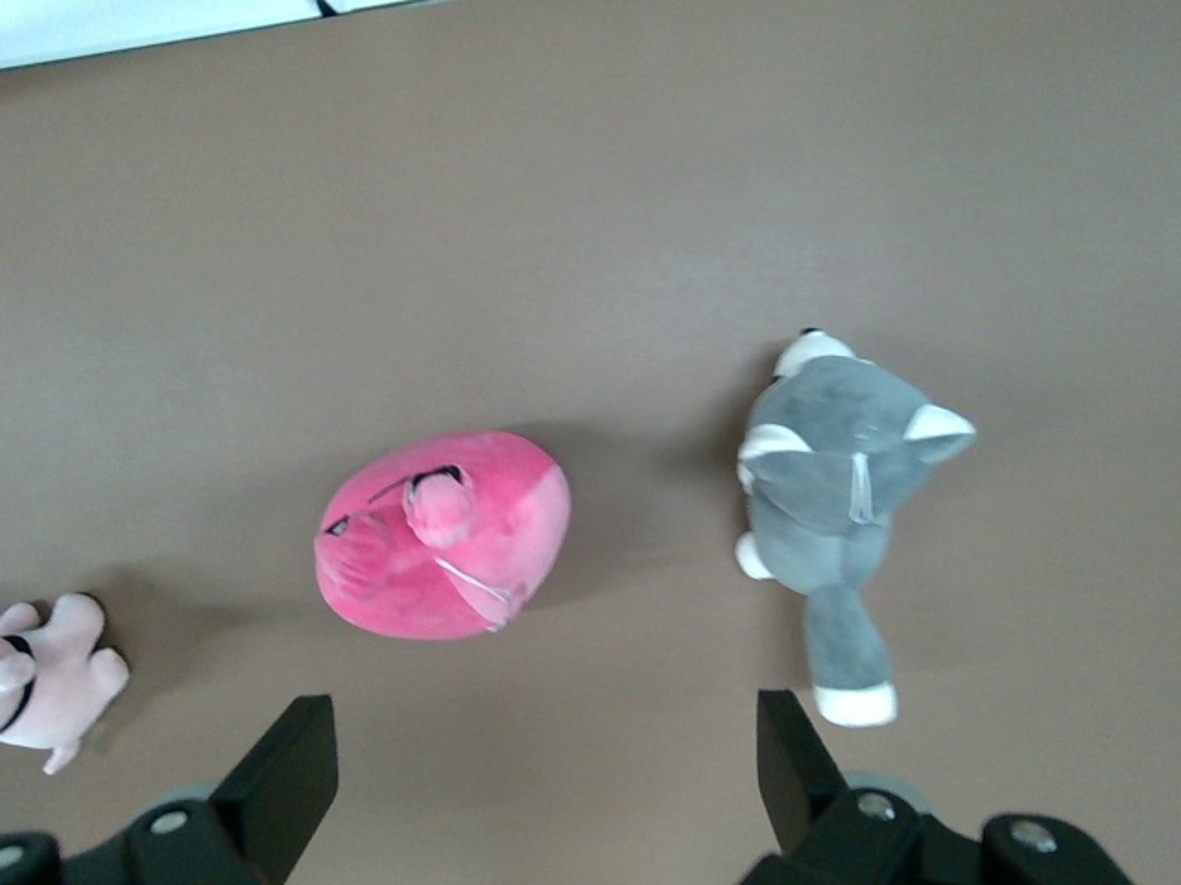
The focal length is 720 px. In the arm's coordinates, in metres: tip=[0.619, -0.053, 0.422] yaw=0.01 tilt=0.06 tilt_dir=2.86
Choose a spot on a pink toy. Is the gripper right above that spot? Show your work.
Pink toy: pixel (440, 539)
Spot straight below the gripper: (607, 466)
Gap right in the picture ≈ -0.089 m
Gap up in the picture ≈ -0.018 m
Picture right, in the arm's axes = (cos(yaw), sin(yaw)) = (cos(0.01), sin(0.01)) = (1.000, 0.010)
Picture up, in the arm's axes = (-sin(yaw), cos(yaw)) = (-0.010, 1.000)
Move = gap right * picture right + gap up * picture up = -0.089 * (1.000, 0.010) + (-0.018) * (-0.010, 1.000) = (-0.089, -0.019) m
Goal = tip + move = (0.619, -0.053) + (-0.089, -0.019) = (0.530, -0.072) m
Distance to move = sqrt((-0.089)^2 + (-0.019)^2) = 0.091 m
Lined up (within 0.02 m)? 0.091 >= 0.02, so no
